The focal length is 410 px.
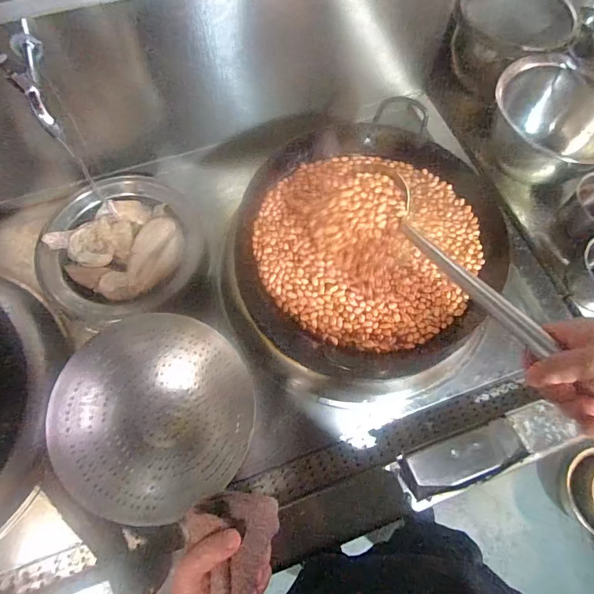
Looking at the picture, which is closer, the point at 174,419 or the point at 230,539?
the point at 230,539

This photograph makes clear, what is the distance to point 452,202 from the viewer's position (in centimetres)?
73.5

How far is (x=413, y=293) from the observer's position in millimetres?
646

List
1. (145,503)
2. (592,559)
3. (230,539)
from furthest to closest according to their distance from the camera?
(592,559)
(145,503)
(230,539)

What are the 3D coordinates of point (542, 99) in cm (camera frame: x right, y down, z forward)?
(51.2, -41.2, 85.6)

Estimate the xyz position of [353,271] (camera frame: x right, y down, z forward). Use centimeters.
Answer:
(8.3, -3.7, 60.4)

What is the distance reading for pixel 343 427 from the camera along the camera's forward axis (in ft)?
2.385

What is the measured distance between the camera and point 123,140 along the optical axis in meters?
0.956

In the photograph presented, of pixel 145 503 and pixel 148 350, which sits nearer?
pixel 145 503

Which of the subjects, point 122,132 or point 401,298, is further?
point 122,132

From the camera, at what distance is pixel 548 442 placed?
68.9 centimetres

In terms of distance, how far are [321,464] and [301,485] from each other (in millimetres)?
48

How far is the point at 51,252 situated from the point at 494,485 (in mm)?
1530

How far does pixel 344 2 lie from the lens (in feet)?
3.531

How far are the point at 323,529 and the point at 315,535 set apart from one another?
0.016m

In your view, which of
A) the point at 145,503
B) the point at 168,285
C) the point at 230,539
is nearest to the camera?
the point at 230,539

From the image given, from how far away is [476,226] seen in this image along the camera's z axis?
0.716 meters

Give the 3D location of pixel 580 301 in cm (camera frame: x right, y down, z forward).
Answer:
(52.7, 0.8, 76.2)

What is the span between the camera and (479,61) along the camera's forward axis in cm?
89.7

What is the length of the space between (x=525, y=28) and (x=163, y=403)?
3.760 feet

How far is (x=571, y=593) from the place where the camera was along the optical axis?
4.282ft

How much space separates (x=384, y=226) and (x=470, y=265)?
0.672ft

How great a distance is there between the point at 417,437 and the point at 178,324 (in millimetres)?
460
